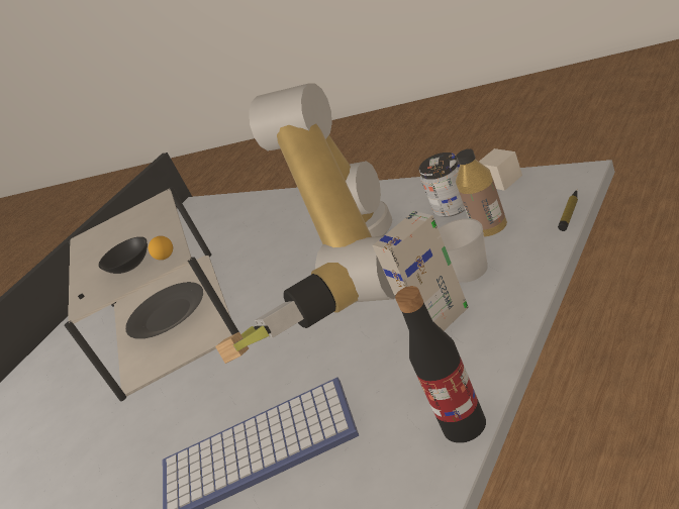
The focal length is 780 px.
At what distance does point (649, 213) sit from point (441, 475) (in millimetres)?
1750

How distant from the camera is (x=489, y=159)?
1.501m

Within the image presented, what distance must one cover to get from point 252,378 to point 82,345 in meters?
0.300

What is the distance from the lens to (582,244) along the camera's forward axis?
1.295 meters

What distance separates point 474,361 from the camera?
1.138 m

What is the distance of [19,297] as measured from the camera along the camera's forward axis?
5.543 feet

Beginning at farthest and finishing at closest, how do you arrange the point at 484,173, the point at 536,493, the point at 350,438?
the point at 536,493 > the point at 484,173 > the point at 350,438

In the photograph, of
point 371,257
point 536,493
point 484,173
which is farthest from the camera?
point 536,493

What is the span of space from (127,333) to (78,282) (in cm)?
16.2

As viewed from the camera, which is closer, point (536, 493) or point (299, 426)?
point (299, 426)

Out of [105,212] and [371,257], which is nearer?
[371,257]

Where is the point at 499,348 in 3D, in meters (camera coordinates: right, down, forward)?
(0.234, 0.138, 1.138)

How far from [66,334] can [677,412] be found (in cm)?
140.2

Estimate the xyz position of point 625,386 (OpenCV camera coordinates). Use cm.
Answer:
(71.2, 32.8, 193.5)

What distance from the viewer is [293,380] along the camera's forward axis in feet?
4.158

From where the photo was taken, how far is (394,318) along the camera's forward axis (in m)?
1.297

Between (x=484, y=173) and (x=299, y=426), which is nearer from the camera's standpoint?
(x=299, y=426)

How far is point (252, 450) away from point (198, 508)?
10.8 centimetres

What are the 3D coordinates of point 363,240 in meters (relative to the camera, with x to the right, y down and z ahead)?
(0.037, -0.021, 1.227)

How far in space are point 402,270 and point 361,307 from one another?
237mm

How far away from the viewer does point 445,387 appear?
38.10 inches

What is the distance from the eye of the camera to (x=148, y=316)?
1.611 m

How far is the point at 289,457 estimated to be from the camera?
1.102 m
